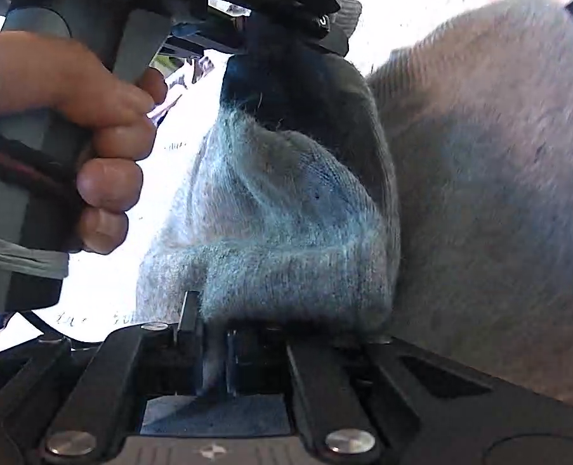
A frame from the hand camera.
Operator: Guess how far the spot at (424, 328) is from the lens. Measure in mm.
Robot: 149 millimetres
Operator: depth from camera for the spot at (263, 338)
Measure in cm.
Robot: 9.7 centimetres
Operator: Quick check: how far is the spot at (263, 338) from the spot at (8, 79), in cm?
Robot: 10.7 centimetres
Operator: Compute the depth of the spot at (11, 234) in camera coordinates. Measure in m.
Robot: 0.132 metres
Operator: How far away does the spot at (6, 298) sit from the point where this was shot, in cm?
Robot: 12.9 centimetres
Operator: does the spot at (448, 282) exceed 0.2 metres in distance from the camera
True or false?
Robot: False
